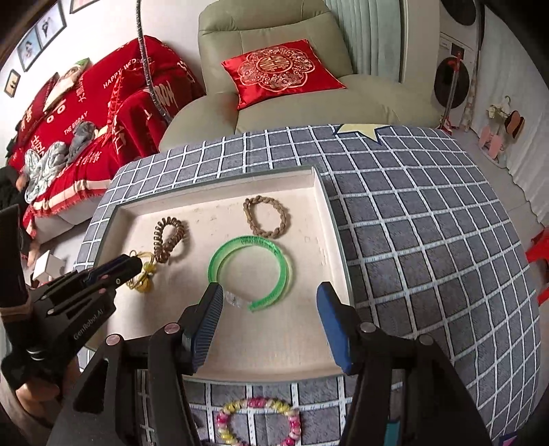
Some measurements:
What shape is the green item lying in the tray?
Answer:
A round ring
Relative to the camera, is the white grid @ (412, 240) nearer than the spot at pixel (108, 307)?
Answer:
no
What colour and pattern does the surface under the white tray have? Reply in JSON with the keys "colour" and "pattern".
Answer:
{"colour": "dark grey with white lines", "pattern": "grid"}
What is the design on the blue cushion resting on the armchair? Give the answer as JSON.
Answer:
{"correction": "The cushion on the armchair is red, not blue", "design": "an ornate pale medallion pattern"}
